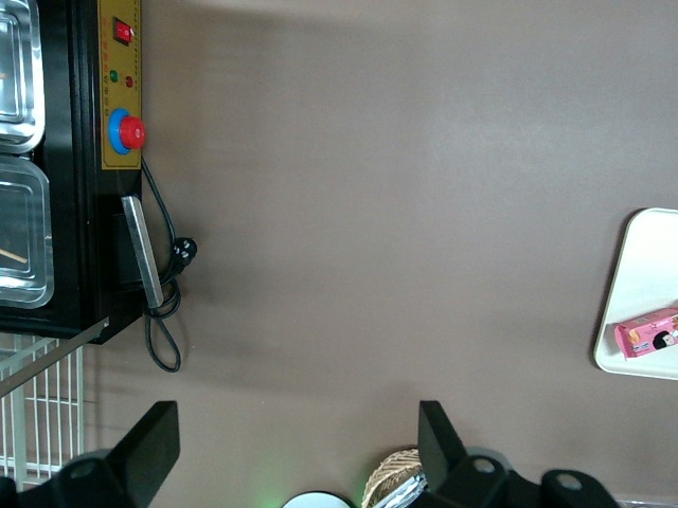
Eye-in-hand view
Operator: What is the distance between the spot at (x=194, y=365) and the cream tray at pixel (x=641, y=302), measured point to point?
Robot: roughly 692 millimetres
